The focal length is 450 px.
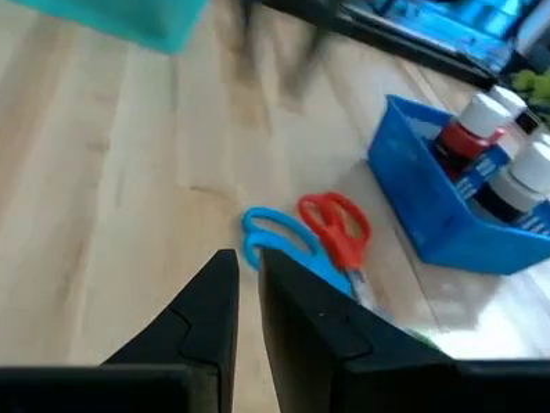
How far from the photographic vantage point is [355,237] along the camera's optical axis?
0.332 metres

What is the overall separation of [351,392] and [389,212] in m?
0.325

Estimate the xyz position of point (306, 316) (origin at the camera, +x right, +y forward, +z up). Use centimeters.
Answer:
(0.5, 7.7, -1.8)

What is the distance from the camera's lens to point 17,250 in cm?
20.2

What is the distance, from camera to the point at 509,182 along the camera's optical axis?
0.322 meters

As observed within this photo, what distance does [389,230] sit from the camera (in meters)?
0.360

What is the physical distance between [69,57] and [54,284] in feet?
0.686

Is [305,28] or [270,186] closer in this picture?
[270,186]

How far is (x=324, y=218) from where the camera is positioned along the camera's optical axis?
0.328 m

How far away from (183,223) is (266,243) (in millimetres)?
52

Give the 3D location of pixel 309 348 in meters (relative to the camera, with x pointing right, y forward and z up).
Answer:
(0.005, 0.077, -0.023)

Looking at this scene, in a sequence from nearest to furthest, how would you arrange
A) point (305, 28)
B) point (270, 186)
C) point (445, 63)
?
point (270, 186) < point (305, 28) < point (445, 63)

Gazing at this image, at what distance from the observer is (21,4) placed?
1.166 ft

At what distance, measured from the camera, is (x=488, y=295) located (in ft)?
1.168

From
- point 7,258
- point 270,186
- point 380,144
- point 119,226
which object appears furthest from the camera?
point 380,144

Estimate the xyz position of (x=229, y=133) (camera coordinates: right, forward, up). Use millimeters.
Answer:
(-37, 356, 57)

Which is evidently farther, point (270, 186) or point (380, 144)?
point (380, 144)

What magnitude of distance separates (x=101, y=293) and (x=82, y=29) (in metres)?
0.266

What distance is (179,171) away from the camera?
0.974ft

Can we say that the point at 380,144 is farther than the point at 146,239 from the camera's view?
Yes

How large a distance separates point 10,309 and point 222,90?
0.894 feet

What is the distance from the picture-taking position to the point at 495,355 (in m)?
0.311

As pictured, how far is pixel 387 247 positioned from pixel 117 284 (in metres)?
0.202
